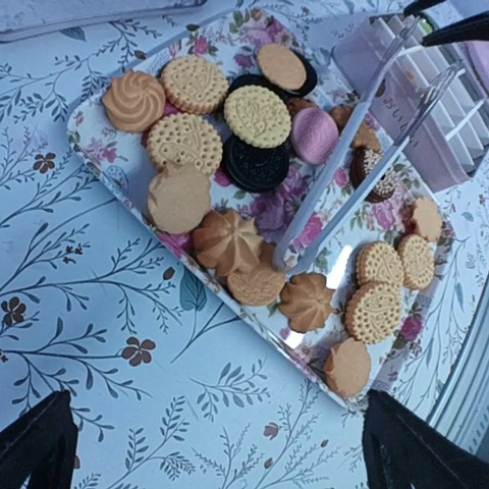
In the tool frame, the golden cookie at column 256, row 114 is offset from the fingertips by 24 millimeters right, 68 millimeters up and 170 millimeters forward.
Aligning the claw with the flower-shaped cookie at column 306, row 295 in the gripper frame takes 56 millimeters right and 39 millimeters down.
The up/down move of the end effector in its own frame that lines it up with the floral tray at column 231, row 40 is 126 millimeters up.
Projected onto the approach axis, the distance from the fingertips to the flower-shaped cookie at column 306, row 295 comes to 118 millimeters.
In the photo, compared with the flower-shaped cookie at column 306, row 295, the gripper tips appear lower.
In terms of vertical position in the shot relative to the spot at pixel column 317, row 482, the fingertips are further up.
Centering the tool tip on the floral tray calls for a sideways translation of 10 millimeters right.
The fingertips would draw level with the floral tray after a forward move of 238 millimeters.
